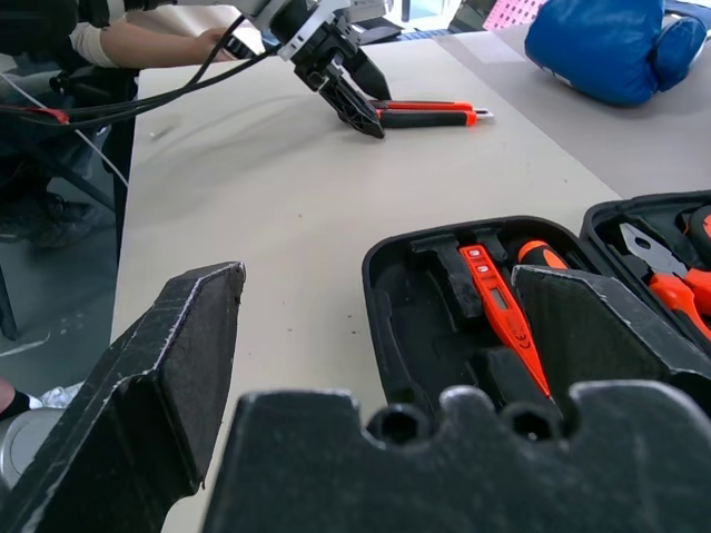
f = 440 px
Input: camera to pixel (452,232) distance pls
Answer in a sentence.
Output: The camera is 283 mm from pixel (452,232).
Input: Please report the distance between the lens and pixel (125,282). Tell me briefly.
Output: Somewhere near 293 mm.
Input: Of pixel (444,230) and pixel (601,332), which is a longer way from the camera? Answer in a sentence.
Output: The farther one is pixel (444,230).
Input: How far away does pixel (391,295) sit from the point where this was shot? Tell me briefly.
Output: Maybe 267 mm.
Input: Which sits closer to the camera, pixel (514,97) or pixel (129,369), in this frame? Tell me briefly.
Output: Going with pixel (129,369).
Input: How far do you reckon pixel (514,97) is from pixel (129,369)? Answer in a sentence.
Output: The distance is about 520 mm.
